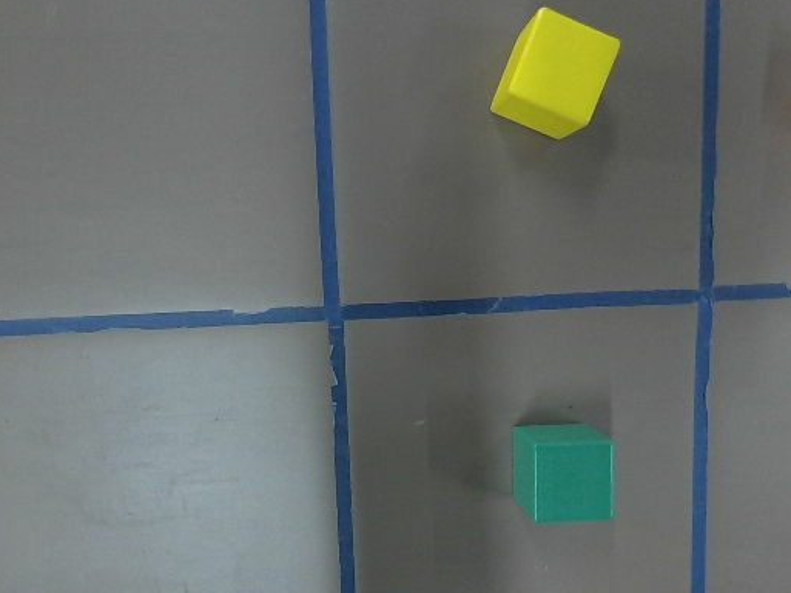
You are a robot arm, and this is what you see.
Input: Considering the gripper fingers open to 10cm, is the green cube at (563, 462) narrow enough to fit between them? Return a boolean.
Output: true
Input: In this gripper camera view, is the yellow cube at (558, 65) too wide to fit between fingers that open to 7cm? Return a boolean.
Output: false
Input: If the yellow cube at (558, 65) marks the destination, how far should the green cube at (563, 462) travel left/right, up/down and forward/back as the camera sees it? Use centimeters. Use signs: + is right and down and forward.
Output: -1.0, -22.1, -2.8
